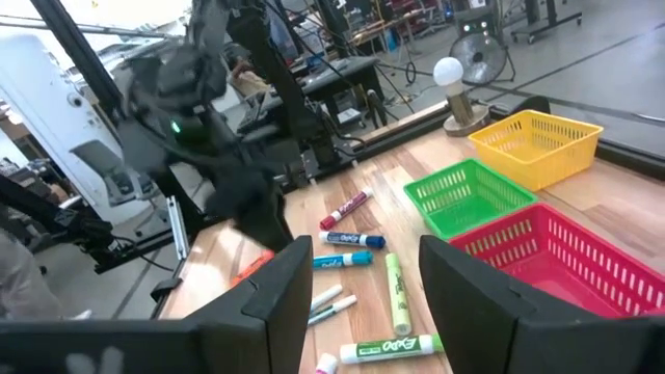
If the camera's view of one object were obstructed by the other after lining them up, which would be getting obstructed, the blue-and-white marker @ (336, 238) or the green-and-white marker @ (411, 346)? The blue-and-white marker.
Judging sizes from this photo as if everything were the same distance away, would you overestimate or underestimate the size of the blue-and-white marker @ (336, 238) relative to the green-and-white marker @ (411, 346)? Underestimate.
If you slide a card upward over the picture from the bottom, which of the green-and-white marker @ (411, 346) or the blue-and-white marker @ (336, 238) disappears later? The blue-and-white marker.
